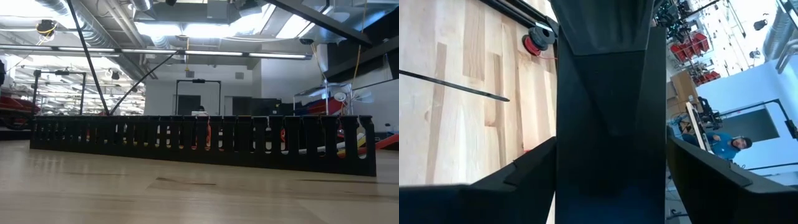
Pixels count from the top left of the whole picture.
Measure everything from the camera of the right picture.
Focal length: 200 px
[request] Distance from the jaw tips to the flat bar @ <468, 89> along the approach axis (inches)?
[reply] Close to 11.5 in.
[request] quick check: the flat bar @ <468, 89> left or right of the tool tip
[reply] I'm going with left.
